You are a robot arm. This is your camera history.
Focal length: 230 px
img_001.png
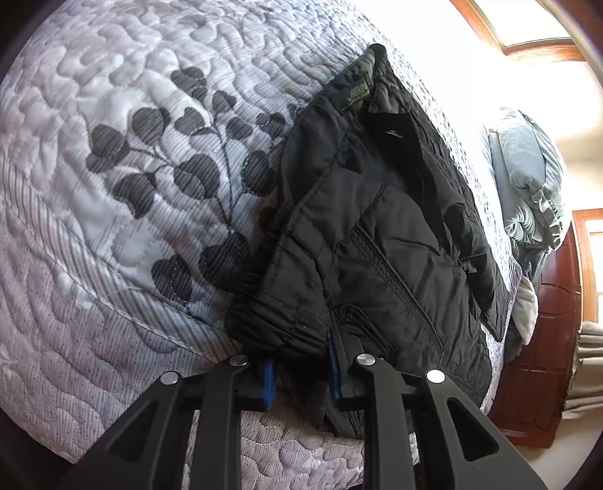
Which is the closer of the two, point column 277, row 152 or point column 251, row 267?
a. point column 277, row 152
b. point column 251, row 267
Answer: b.
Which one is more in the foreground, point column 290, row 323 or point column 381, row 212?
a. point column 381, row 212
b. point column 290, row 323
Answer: b.
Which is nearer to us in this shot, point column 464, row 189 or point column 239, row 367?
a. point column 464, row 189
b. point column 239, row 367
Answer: b.
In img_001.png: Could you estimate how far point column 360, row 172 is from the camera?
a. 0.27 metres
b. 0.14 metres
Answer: b.
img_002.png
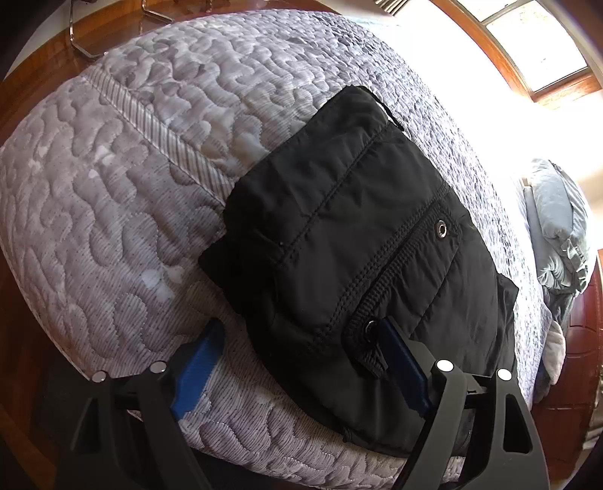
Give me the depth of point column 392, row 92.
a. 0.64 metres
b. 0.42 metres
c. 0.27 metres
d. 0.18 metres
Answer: c.
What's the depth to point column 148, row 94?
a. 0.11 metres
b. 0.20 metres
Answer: a.
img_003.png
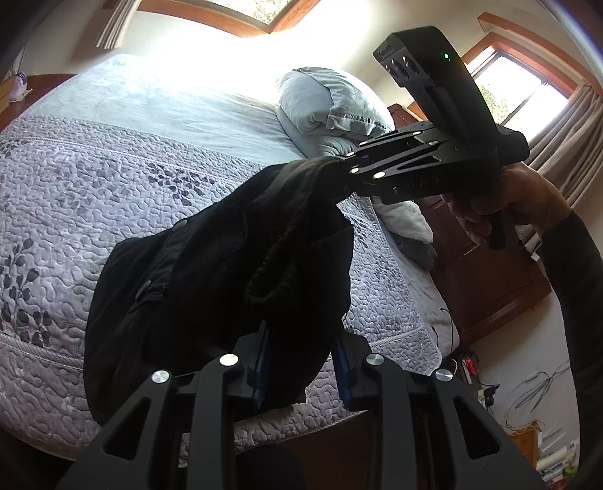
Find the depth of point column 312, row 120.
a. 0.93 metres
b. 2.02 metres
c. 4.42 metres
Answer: a.
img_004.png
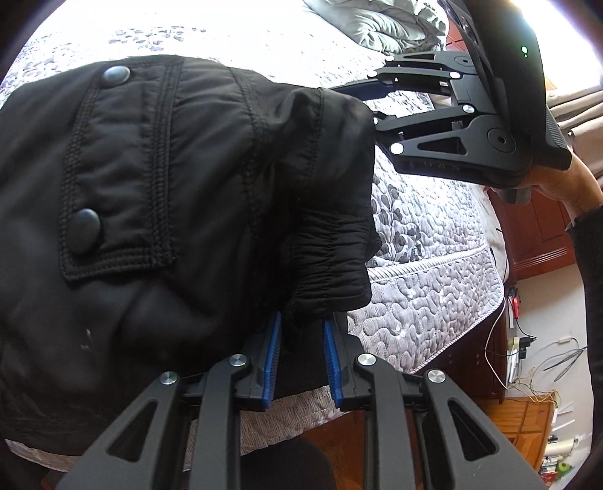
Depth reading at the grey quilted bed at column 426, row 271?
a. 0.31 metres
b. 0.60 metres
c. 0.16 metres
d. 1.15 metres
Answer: a.
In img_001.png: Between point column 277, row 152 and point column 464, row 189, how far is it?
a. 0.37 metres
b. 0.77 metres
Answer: a.
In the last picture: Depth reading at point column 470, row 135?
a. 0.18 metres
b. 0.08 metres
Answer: b.
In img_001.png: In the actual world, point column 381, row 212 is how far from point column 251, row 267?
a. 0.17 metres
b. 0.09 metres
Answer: b.
